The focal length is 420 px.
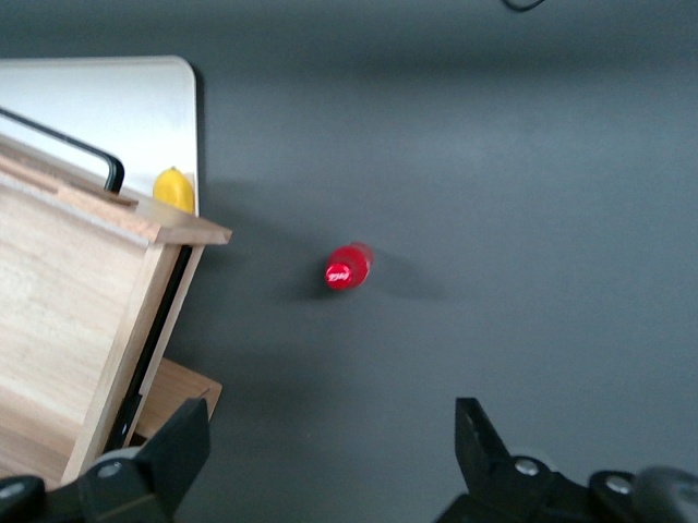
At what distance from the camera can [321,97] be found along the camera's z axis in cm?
60.1

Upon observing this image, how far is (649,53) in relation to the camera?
55.9cm

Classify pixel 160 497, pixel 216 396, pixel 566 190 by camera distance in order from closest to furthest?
pixel 160 497, pixel 566 190, pixel 216 396

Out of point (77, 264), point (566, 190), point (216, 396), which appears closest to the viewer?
point (77, 264)

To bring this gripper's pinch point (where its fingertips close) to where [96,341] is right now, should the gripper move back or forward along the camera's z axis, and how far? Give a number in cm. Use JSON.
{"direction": "forward", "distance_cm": 27.9}

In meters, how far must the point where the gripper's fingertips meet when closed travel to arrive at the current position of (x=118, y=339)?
0.259

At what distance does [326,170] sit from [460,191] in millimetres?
195

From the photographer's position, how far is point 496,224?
0.599m

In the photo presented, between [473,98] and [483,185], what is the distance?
12.2cm

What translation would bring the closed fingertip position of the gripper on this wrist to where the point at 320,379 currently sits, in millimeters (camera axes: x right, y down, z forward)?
(-43, 128, 489)

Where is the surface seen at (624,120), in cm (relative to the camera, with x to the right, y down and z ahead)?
(37.0, -19.4, 57.0)

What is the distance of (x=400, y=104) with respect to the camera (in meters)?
0.593

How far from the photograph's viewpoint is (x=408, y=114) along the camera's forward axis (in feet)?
1.947

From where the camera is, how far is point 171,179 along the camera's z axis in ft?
1.933

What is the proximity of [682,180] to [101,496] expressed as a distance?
0.716m

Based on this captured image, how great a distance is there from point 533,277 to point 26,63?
2.686 feet

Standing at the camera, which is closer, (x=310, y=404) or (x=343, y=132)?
(x=343, y=132)

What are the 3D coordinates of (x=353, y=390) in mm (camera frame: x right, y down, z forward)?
(-1, 197, 642)

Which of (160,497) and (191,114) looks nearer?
(160,497)

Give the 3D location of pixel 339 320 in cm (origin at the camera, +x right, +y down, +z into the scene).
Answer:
(-2.2, 8.9, 63.2)

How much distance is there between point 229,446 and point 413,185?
1.637 feet

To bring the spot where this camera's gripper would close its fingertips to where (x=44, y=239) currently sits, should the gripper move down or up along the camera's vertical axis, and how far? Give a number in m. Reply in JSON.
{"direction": "up", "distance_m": 0.077}

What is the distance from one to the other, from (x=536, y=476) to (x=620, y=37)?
66.5 cm

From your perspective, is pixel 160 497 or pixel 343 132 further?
pixel 343 132

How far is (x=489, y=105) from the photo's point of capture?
583 millimetres

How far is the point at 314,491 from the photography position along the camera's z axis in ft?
2.178

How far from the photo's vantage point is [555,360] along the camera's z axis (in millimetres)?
611
